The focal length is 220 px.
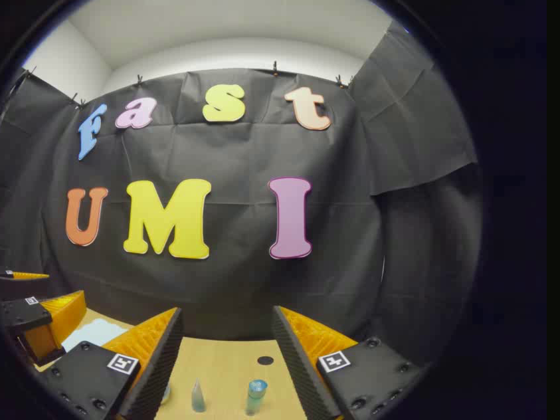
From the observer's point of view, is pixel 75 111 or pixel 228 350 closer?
pixel 228 350

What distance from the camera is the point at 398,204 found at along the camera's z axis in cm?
85.2

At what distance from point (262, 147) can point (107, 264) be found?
2.874ft

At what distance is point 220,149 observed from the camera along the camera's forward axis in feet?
2.620

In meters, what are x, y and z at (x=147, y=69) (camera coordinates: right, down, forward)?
(-0.890, -1.233, 0.980)

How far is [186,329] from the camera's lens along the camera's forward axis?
2.086ft

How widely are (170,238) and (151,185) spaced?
0.262 m

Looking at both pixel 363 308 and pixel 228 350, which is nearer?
pixel 228 350

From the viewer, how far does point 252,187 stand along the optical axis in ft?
2.535

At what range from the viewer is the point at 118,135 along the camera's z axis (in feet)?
2.537

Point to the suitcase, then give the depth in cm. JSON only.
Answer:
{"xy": [93, 334], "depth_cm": 40.0}

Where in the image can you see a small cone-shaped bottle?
(197, 397)

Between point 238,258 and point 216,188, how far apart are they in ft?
0.994

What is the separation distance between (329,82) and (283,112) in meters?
0.501

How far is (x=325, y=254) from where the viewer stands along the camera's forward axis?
0.803 m

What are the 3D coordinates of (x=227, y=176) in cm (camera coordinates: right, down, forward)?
(-19.6, -14.6, 76.9)

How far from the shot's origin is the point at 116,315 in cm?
58.8

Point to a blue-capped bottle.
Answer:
[256, 395]

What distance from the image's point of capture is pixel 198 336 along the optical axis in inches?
25.35
